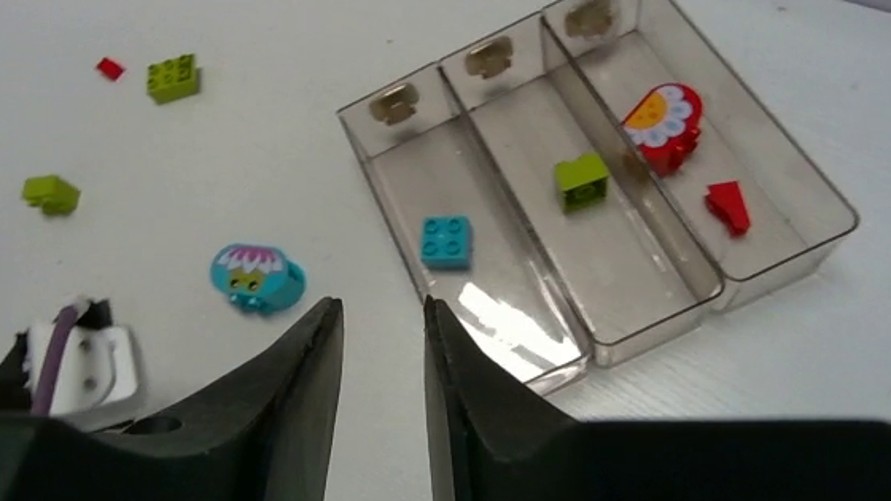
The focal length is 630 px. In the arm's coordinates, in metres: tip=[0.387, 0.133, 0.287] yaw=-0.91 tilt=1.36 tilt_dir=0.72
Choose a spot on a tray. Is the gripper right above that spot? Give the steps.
Tray: pixel (759, 112)
Where the gripper would land: (505, 462)
Gap right in the picture ≈ 0.172 m
Gap up in the picture ≈ 0.187 m
Picture right, in the arm's axes = (cos(yaw), sin(yaw)) = (cos(-0.91), sin(-0.91)) = (0.614, -0.790)
Picture up, in the arm's axes = (-sin(yaw), cos(yaw)) = (0.790, 0.614)
Move = gap right · picture right + gap up · picture up = 0.172 · (0.614, -0.790) + 0.187 · (0.790, 0.614) = (0.253, -0.021) m
Goal = tip + move = (0.387, 0.133) + (0.253, -0.021) = (0.640, 0.112) m
Length of the move = √(0.253² + (-0.021)²) = 0.254 m
Lined up (within 0.02 m)? 0.254 ≥ 0.02, so no
